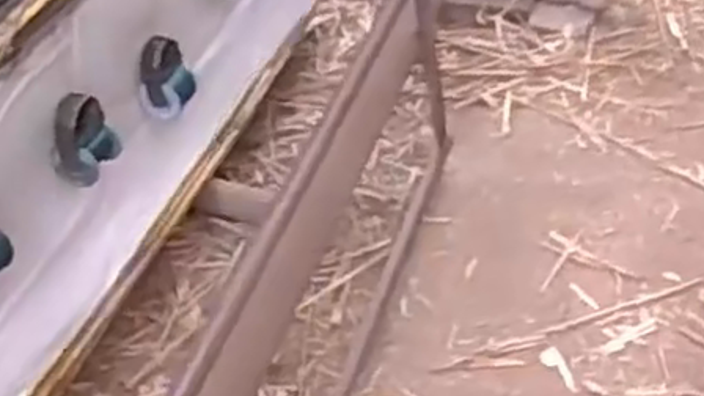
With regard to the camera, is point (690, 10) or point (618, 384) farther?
point (690, 10)

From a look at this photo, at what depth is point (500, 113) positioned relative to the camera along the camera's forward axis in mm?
2072

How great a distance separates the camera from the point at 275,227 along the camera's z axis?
1.183 meters

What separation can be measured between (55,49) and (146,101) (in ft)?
0.756

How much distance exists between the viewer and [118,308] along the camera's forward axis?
1.621m

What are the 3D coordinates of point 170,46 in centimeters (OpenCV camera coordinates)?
(-18.5, -15.5, 111.1)

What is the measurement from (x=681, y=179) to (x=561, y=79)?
0.375 metres

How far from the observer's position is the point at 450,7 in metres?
2.373

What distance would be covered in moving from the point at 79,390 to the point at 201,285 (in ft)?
0.989

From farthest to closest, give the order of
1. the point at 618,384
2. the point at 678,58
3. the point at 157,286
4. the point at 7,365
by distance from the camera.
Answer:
the point at 678,58, the point at 157,286, the point at 618,384, the point at 7,365

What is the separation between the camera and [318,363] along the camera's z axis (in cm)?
157.2

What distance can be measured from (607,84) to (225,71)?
107.3cm

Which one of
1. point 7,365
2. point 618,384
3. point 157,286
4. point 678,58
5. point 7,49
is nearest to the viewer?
point 7,49

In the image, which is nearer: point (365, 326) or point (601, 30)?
point (365, 326)

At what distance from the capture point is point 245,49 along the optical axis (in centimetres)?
134.7

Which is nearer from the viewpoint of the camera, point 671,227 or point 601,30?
point 671,227

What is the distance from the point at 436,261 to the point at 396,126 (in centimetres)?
40.6

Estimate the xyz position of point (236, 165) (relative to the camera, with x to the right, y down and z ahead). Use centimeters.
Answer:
(-20.6, -5.8, 194.5)

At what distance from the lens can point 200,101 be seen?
125.6 cm

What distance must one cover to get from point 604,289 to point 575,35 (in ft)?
2.495

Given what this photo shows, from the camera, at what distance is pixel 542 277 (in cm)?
169.4

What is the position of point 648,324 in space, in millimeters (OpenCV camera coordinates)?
(449, 192, 1637)

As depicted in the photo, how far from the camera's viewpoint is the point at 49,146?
0.951 m
